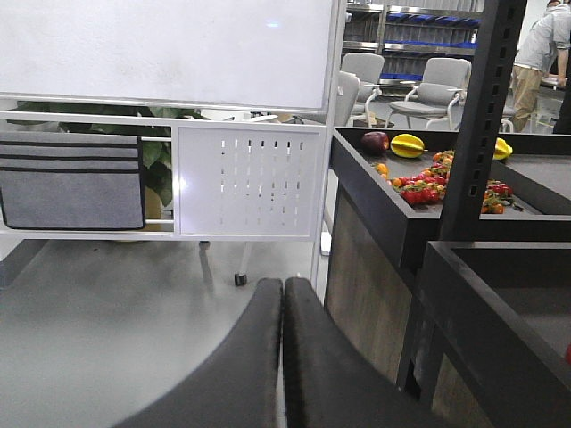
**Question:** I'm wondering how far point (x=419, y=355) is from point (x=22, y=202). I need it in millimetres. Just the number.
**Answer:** 1164

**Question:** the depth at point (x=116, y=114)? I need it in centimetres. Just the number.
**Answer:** 134.7

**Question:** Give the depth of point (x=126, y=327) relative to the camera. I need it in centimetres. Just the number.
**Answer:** 160.5

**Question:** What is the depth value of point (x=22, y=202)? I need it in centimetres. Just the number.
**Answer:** 131.0

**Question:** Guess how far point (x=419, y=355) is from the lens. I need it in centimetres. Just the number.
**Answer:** 80.2

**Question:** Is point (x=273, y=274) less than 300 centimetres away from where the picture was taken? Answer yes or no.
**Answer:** Yes

